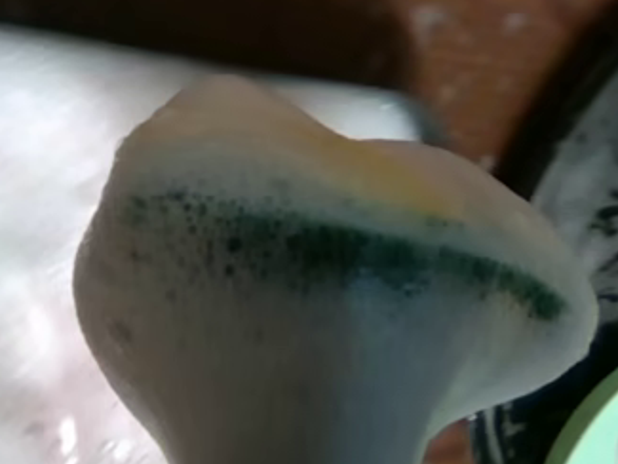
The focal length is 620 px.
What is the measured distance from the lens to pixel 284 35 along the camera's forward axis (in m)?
0.22

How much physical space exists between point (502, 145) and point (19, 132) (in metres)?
0.18

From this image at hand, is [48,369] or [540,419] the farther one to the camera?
[540,419]

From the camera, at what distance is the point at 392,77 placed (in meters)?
0.23

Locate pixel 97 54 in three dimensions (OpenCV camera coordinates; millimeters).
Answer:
(-69, -58, 200)

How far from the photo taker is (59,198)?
0.638 ft

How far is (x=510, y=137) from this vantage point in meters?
0.25

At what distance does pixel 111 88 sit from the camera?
0.20m

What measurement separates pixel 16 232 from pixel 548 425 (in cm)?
25.3

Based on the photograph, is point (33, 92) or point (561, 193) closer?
point (33, 92)

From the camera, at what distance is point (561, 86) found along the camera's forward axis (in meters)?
0.25

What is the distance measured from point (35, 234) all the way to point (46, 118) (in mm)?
37

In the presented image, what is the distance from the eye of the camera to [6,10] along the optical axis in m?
0.20

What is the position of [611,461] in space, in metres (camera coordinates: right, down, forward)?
(0.149, 0.113, 0.306)

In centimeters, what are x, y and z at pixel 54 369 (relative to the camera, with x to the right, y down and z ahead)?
(-8.8, 4.7, 20.9)

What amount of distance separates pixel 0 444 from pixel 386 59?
19.5cm

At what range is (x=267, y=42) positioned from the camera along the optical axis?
0.22 m

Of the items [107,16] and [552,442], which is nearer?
[107,16]

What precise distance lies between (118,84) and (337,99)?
0.233 ft

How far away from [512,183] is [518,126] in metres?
0.02

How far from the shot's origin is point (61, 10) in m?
0.20
